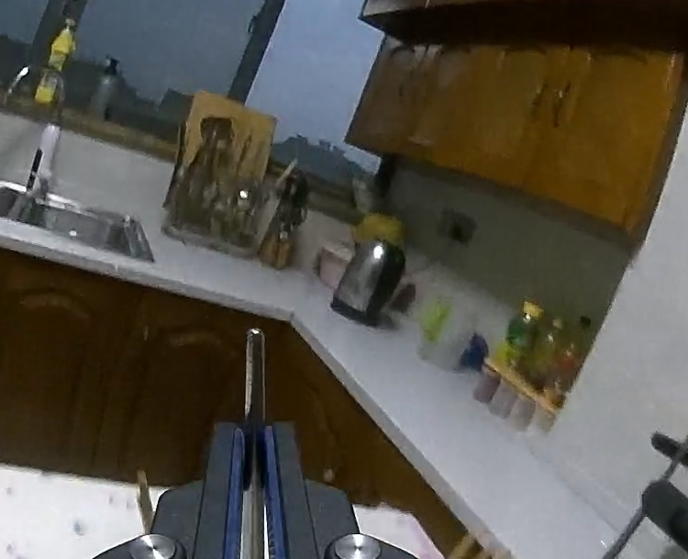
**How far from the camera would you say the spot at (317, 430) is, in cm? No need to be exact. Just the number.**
117

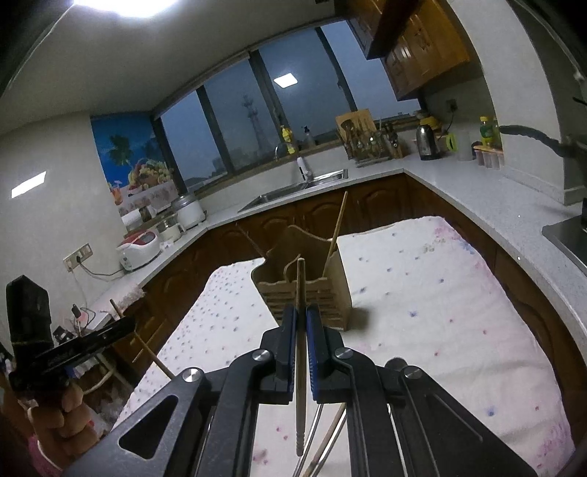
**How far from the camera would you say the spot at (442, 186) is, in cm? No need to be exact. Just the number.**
67

